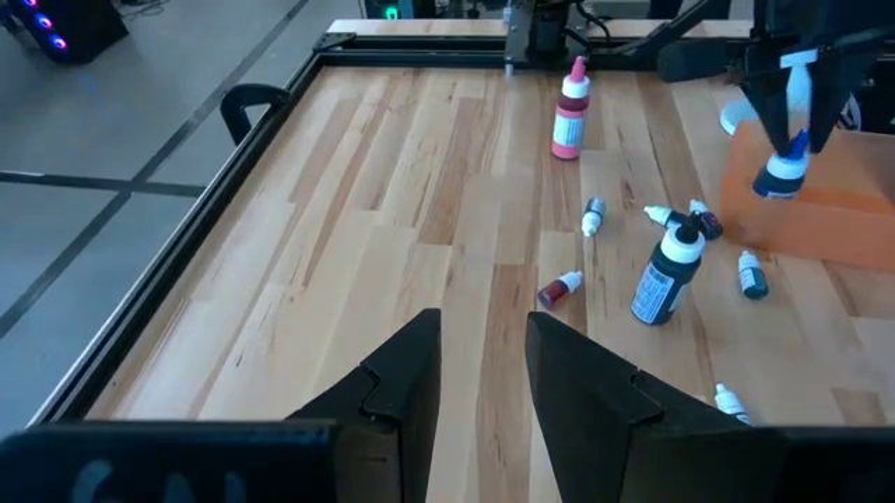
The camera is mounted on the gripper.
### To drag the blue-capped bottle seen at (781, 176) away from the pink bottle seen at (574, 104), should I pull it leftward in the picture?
no

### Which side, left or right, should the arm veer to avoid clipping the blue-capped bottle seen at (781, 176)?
left

